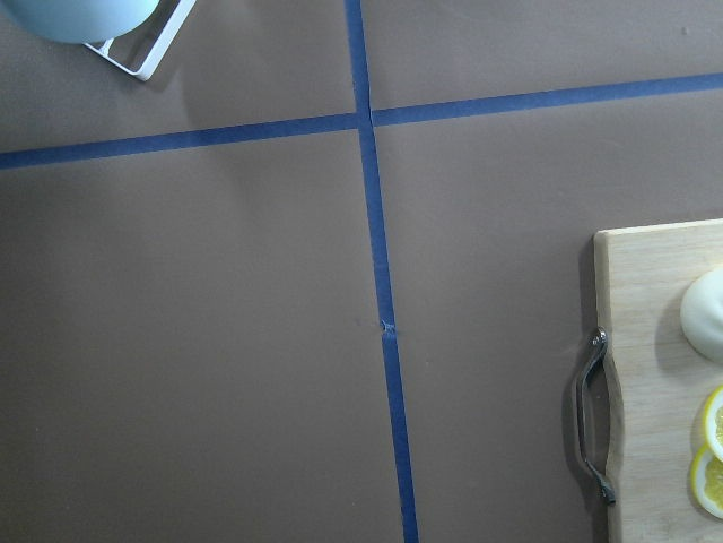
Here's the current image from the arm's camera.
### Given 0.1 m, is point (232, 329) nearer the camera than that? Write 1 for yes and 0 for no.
0

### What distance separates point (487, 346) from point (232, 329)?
Point (232, 329) lies at a distance from point (487, 346) of about 0.166 m.

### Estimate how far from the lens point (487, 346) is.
From the lens, point (487, 346) is about 0.343 m away.

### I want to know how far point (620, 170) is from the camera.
The camera sees point (620, 170) at a depth of 0.334 m.

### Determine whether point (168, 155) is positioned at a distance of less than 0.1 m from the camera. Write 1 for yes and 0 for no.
0

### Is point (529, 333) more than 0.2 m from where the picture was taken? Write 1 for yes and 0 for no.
1

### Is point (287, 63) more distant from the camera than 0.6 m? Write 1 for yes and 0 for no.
0

